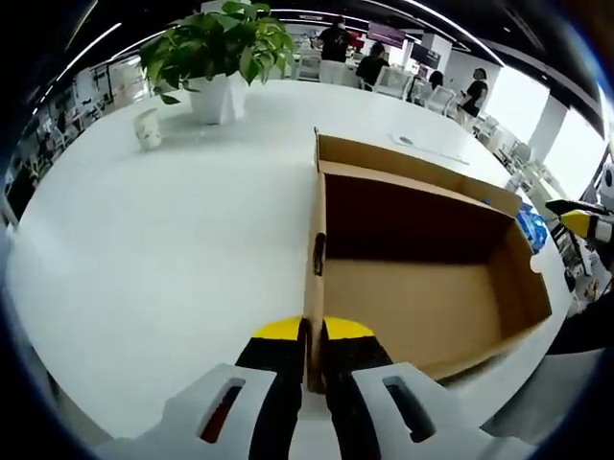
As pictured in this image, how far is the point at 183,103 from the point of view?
527 mm

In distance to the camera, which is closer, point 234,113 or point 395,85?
point 234,113

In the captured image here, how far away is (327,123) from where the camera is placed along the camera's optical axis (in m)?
0.449

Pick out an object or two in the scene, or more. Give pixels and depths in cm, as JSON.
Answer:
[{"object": "white table", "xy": [163, 241], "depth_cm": 20.0}, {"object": "open shoe box", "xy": [423, 287], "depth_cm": 19.3}]

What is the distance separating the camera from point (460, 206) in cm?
17.5

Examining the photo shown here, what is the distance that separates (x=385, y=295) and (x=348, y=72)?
302.9cm

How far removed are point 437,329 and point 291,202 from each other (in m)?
0.234

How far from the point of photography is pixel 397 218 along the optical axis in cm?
18.9

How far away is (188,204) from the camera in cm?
24.0

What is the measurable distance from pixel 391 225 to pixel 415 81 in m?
3.833

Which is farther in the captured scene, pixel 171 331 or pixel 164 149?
pixel 164 149

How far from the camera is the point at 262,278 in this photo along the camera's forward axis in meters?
0.195

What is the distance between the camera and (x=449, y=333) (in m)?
0.162

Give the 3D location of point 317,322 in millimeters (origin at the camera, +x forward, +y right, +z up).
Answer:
(97, 1, -48)

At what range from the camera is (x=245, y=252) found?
0.687ft

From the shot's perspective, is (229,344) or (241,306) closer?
(229,344)

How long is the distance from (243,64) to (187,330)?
386 mm

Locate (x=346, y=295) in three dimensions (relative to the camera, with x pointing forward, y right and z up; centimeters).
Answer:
(18.2, 3.0, -6.3)
